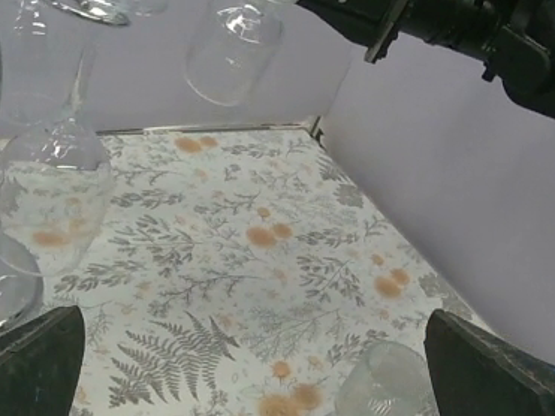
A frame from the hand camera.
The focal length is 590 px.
Which object lies further away from the lens, the point at (302, 151) or the point at (449, 310)?
[a] the point at (449, 310)
[b] the point at (302, 151)
b
distance camera the point at (331, 297)
[a] 1.229 m
[b] 0.728 m
b
Is the point at (267, 20) more remote from the camera than the point at (284, 81)?
[a] No
[b] Yes
a
Can you tell me whether the point at (356, 78) or the point at (519, 53) is closer to the camera?
[a] the point at (356, 78)
[b] the point at (519, 53)
b
Roughly how far is the point at (519, 53) from the point at (284, 81) in the actual scene?
[a] 0.572 m
[b] 2.178 m
[c] 0.293 m
[d] 1.116 m
a
